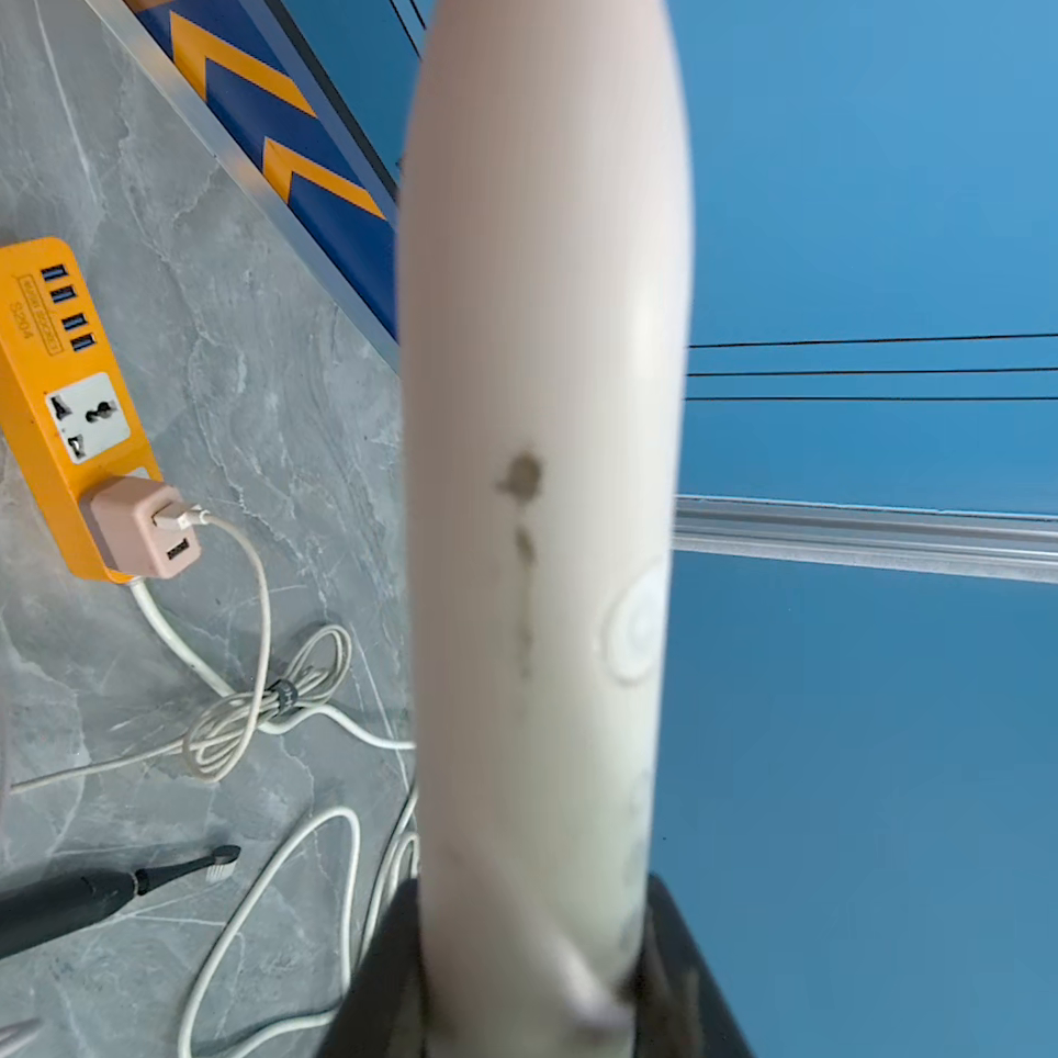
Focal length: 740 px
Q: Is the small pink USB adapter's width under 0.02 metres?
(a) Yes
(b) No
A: b
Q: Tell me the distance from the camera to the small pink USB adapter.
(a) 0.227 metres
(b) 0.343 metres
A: b
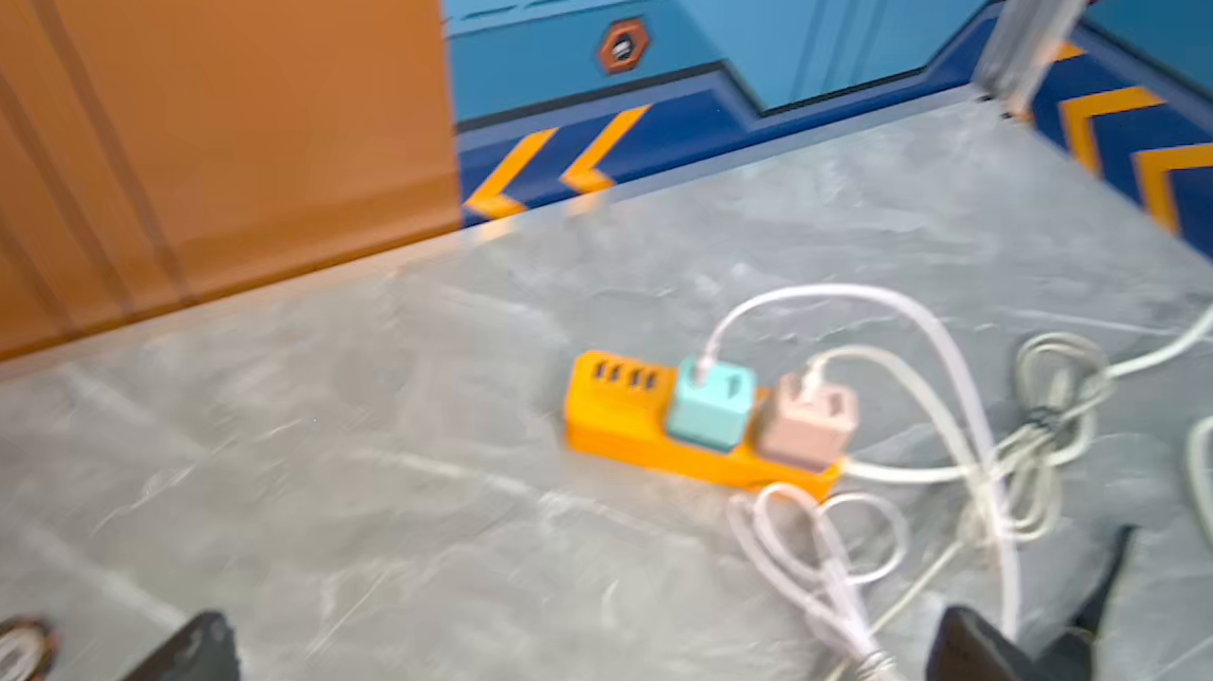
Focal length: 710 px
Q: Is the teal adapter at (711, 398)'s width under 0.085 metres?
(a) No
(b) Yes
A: b
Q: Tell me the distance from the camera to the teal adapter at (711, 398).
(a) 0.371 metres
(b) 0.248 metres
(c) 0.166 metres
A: a
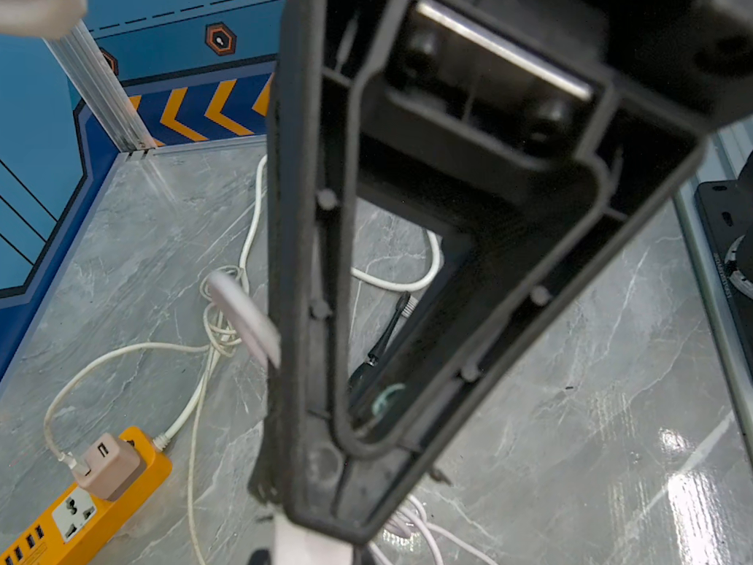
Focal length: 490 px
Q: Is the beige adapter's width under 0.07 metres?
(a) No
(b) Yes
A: b
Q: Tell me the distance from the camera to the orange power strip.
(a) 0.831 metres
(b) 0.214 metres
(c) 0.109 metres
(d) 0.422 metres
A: d
